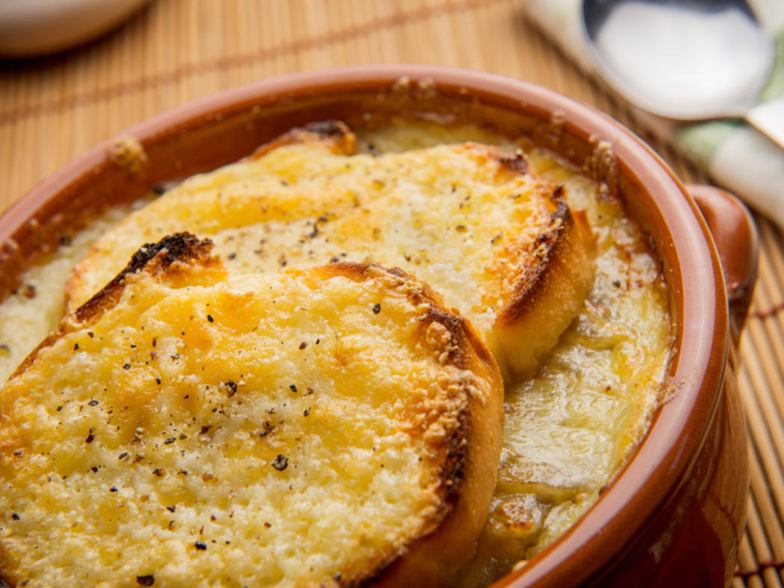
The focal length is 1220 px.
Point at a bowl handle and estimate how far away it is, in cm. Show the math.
Position in the image: (732, 246)
Edge pixels: (717, 188), (736, 343)
Span in the image = sqrt((736 - 717)**2 + (343 - 188)**2) = 156 px
Actual span ~ 2.6 cm
Distance from the camera = focal length * actual span / span in the image = 1220 * 2.6 / 156 = 20.3 cm
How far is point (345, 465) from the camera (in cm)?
17.2
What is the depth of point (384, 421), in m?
0.173
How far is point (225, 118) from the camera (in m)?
0.232
